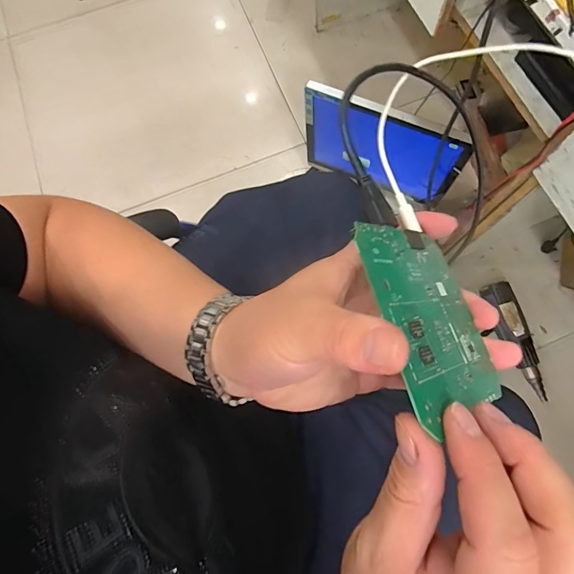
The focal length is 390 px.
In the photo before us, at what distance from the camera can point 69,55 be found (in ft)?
4.811

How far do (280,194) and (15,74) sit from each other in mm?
1442

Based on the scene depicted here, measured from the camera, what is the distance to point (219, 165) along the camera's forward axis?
1.210 m

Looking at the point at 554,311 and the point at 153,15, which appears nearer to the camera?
the point at 554,311

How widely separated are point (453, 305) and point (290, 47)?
1401 millimetres

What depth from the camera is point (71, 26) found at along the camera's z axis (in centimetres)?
141.6

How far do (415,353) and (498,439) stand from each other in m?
0.046

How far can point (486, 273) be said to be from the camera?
1087mm

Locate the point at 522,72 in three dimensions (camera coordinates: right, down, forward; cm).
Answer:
(35.4, -32.3, 52.6)

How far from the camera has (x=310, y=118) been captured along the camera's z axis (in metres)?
0.898

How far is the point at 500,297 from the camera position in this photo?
1001 mm

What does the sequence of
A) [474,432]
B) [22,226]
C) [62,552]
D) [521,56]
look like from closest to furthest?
[474,432] < [62,552] < [22,226] < [521,56]

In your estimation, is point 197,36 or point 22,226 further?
point 197,36

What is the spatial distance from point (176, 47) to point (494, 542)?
70.61 inches

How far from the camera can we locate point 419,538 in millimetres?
164

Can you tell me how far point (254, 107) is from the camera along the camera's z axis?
4.159 feet

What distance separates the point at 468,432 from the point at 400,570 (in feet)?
0.191

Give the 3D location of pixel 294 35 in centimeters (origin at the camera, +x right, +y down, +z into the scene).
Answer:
(2.8, -92.9, 132.8)

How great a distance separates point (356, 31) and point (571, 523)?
1.379 metres

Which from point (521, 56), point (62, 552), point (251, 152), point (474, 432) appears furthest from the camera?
point (251, 152)

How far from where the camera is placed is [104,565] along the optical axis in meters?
0.227

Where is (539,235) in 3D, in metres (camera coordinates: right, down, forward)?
(0.734, -0.154, 1.081)

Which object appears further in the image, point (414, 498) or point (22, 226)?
point (22, 226)
